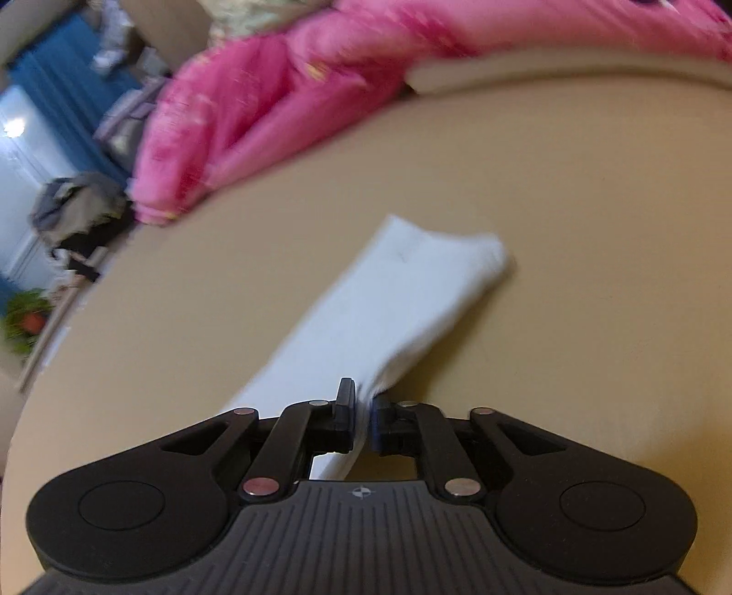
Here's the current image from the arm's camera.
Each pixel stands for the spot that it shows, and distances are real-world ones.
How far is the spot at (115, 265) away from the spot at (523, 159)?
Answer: 48.4 inches
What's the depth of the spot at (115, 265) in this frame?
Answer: 37.9 inches
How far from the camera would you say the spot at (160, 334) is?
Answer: 14.0 inches
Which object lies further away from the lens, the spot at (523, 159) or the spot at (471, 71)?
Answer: the spot at (471, 71)
